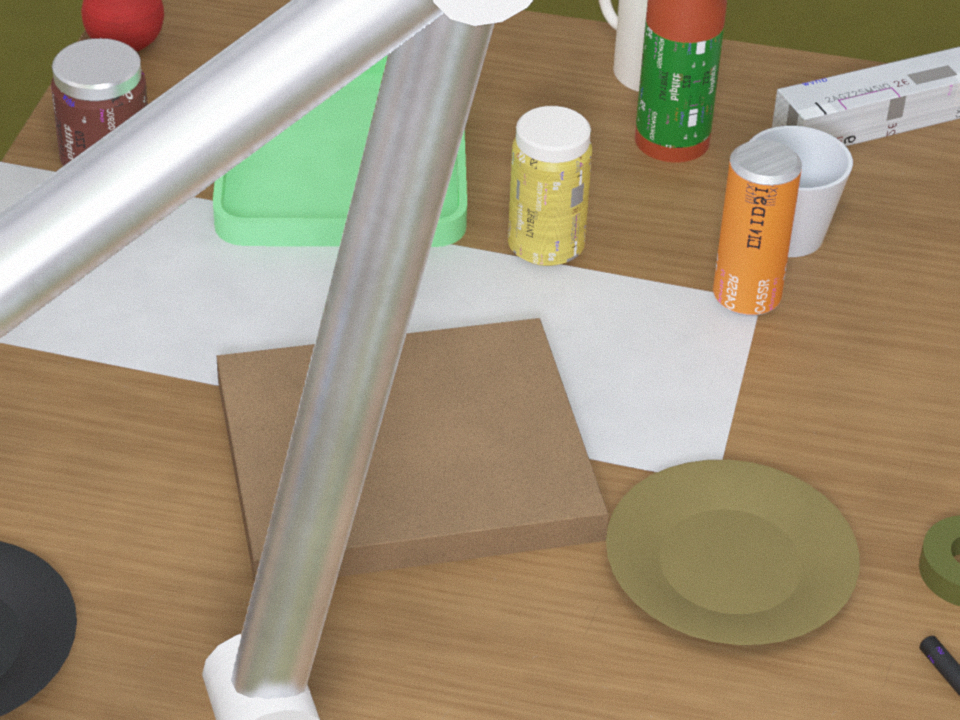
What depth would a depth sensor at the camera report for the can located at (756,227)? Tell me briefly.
Roughly 1.64 meters from the viewpoint.
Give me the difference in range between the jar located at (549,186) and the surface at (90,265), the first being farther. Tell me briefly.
Something like 0.77 meters.
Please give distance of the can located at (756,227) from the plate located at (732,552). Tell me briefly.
Roughly 0.26 meters in a straight line.
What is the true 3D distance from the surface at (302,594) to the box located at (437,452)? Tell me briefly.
0.40 meters
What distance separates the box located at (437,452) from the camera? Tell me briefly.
The box located at (437,452) sits about 1.54 meters away.
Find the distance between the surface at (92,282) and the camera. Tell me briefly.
Roughly 1.71 meters from the viewpoint.
